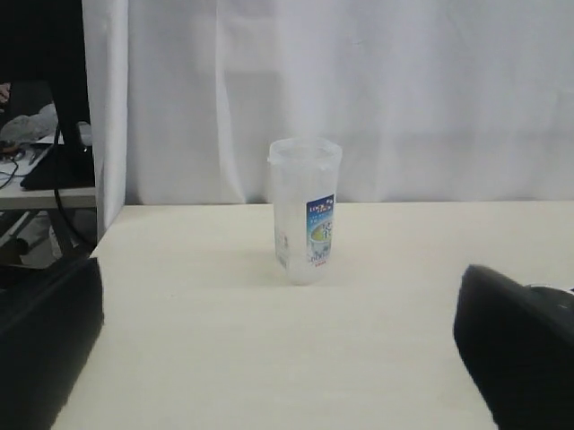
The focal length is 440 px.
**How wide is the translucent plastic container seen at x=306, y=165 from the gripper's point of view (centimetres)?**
About 6.9 cm, judging by the image.

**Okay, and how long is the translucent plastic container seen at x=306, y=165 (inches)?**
I'd put the translucent plastic container seen at x=306, y=165 at 7.0 in.

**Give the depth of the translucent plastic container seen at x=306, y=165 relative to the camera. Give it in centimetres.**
About 46.7 cm.

